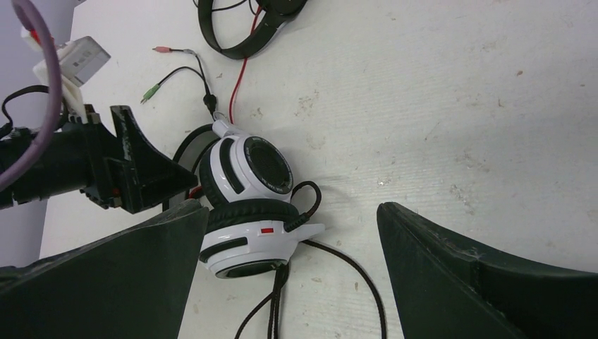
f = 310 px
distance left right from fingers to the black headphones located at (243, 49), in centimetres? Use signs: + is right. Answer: -6.4
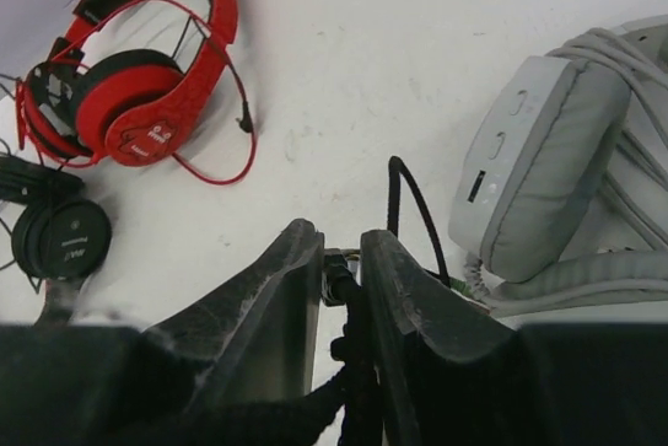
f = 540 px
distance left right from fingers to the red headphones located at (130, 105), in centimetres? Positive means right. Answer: -15.0
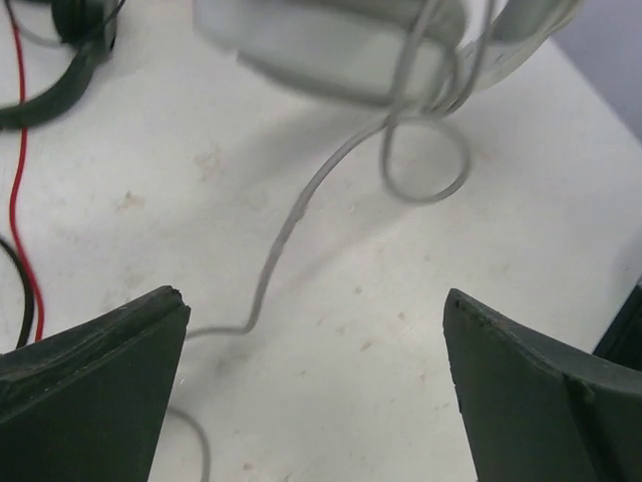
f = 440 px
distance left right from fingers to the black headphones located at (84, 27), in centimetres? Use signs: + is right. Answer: -16.9
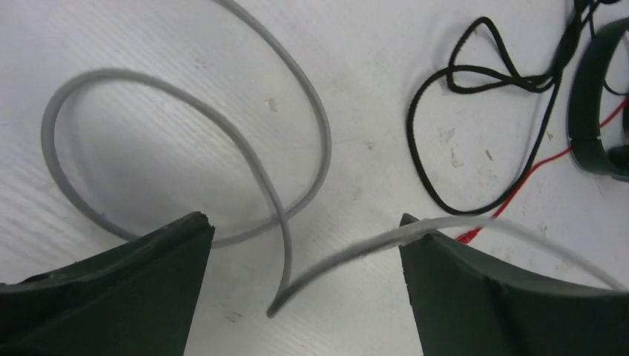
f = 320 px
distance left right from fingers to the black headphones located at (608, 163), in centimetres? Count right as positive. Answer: +29.4
